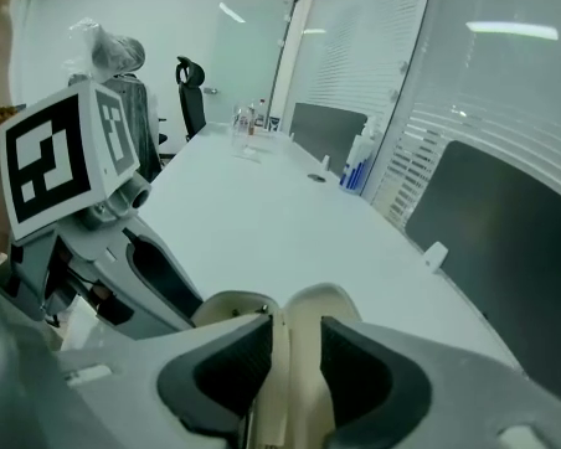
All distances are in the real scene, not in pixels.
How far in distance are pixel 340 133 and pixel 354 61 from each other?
33.1 cm

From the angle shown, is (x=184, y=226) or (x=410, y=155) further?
(x=410, y=155)

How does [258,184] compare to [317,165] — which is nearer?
[258,184]

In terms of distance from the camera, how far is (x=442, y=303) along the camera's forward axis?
24.4 cm

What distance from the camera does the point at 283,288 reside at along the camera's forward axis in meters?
0.239

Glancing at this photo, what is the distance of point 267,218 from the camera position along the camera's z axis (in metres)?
0.366

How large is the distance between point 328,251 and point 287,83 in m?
1.653

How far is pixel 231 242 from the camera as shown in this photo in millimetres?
293

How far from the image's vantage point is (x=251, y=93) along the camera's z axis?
209.4cm

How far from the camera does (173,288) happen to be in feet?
0.533

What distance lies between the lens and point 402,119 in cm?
41.4

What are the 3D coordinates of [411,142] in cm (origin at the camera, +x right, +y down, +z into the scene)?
(33.7, -21.6, 39.6)

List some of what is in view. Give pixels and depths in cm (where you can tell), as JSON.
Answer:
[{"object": "upright lid", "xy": [302, 402]}, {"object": "office chair", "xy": [192, 92], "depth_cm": 89.6}]

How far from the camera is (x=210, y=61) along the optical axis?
1.825m

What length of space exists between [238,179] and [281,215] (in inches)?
7.46

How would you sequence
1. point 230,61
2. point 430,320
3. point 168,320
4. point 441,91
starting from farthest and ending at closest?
point 230,61, point 441,91, point 430,320, point 168,320

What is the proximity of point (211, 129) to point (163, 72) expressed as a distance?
1.864 metres

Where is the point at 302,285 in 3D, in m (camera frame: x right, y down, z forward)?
(0.029, 0.084, 0.248)
